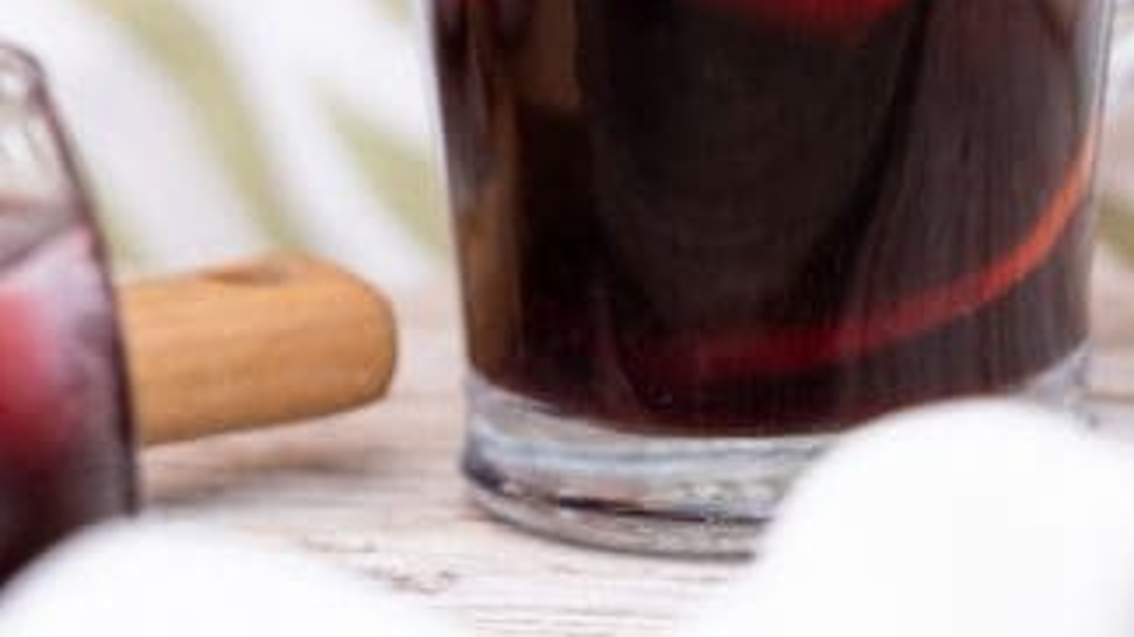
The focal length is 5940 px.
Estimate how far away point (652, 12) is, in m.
0.874
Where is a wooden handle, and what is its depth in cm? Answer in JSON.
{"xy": [253, 348], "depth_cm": 94.0}
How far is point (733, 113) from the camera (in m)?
0.877
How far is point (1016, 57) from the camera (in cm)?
89.3
